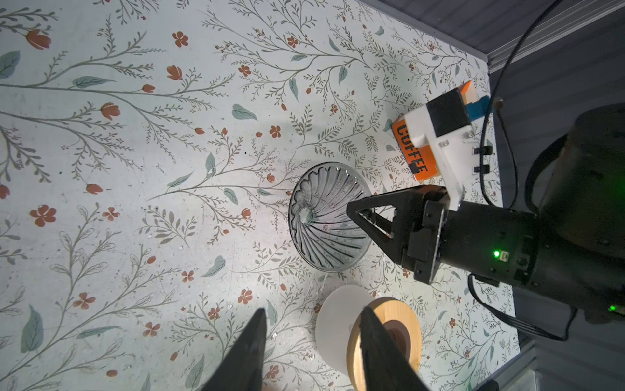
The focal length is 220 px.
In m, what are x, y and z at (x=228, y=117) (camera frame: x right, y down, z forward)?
(-0.105, -0.091, 0.272)

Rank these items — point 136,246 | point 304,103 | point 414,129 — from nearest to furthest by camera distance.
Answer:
point 414,129 < point 136,246 < point 304,103

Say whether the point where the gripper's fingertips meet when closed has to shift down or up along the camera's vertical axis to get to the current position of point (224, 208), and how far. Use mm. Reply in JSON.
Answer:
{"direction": "up", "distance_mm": 37}

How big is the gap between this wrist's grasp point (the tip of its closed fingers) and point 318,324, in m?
0.226

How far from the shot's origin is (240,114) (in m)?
0.280

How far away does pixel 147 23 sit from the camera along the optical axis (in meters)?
0.240

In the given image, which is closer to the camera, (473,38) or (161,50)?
(161,50)

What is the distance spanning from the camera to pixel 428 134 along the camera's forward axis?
0.190m

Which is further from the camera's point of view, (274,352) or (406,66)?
(406,66)

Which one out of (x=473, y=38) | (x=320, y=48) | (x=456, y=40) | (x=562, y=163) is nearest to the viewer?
(x=562, y=163)

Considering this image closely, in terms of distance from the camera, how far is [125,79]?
0.228 metres

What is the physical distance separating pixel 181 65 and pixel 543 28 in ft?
2.637

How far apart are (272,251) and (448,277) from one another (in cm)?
37.3

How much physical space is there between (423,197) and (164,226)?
0.263 m

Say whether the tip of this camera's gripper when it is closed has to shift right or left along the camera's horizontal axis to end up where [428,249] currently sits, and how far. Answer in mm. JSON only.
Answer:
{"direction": "right", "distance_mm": 96}

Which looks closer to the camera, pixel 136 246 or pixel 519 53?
pixel 136 246

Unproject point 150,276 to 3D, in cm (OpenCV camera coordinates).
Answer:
(-16.7, 7.7, 22.5)

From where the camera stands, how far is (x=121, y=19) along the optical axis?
0.230m

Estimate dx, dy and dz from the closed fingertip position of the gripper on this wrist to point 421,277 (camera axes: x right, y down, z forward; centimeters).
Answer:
(9.2, 1.3, 9.0)

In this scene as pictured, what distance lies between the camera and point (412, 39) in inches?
17.68

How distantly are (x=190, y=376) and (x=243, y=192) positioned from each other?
194mm

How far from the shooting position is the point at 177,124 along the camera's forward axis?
24.7cm

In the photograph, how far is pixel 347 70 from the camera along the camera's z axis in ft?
1.200

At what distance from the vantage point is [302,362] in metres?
0.291

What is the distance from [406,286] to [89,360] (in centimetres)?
41.6

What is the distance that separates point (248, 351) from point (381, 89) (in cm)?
42.6

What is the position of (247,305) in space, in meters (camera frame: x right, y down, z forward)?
(-0.079, 0.124, 0.266)
